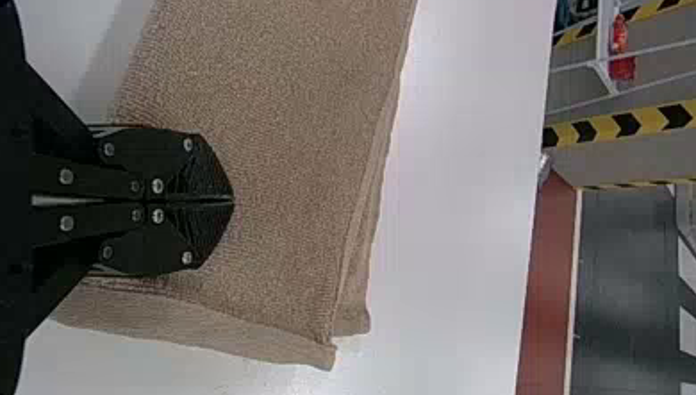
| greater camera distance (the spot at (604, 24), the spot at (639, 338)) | spot at (639, 338) |
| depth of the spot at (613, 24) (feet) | 6.1 |
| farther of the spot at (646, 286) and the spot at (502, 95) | spot at (646, 286) |
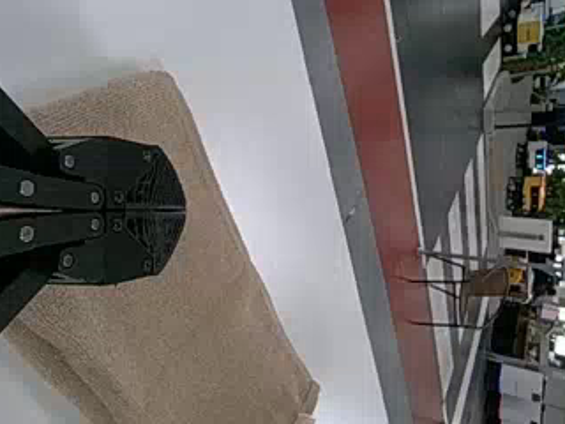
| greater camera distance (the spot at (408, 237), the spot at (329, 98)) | spot at (408, 237) |
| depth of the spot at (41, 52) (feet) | 0.8 |
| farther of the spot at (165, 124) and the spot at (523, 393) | spot at (523, 393) |
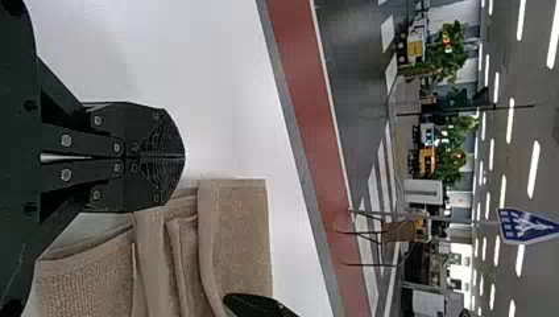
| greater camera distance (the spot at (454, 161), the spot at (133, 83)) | spot at (454, 161) |
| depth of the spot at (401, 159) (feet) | 26.5 |
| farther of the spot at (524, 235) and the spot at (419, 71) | spot at (419, 71) |
